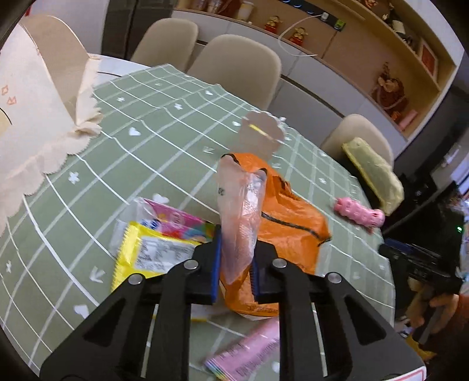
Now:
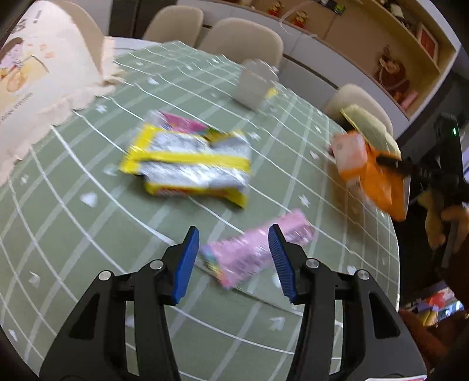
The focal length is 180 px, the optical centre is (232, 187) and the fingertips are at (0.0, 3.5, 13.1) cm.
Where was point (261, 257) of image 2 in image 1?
[261, 358]
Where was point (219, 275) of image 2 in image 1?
[223, 379]
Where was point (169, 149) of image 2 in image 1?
[161, 264]
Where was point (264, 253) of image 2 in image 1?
[264, 354]
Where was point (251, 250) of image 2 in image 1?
[252, 356]
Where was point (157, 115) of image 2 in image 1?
[141, 205]
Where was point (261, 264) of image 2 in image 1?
[262, 363]
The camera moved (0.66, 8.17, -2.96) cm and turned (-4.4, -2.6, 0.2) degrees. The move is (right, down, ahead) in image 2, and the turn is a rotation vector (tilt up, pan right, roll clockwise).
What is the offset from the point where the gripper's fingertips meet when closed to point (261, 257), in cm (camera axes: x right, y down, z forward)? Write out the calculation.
In image 1: (261, 358)
Lens distortion: too large to triangulate
Estimated depth ~ 13.7 cm
Right of the camera ~ 2.3 cm
Down from the camera ~ 5.7 cm
From the fingertips = (right, down, depth) - fingertips = (2.3, 5.7, 13.7) - (0.0, 3.5, 13.1) = (2.3, 2.2, 0.6) cm
Between the fingers? no
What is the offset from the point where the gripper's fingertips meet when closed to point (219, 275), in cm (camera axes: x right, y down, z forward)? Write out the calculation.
In image 1: (223, 379)
Lens distortion: too large to triangulate
Estimated depth ~ 12.1 cm
Right of the camera ~ -1.0 cm
Down from the camera ~ 6.5 cm
From the fingertips = (right, down, depth) - fingertips = (-1.0, 6.5, 12.1) - (0.0, 3.5, 13.1) = (-1.0, 3.0, -1.0) cm
Between the fingers? no
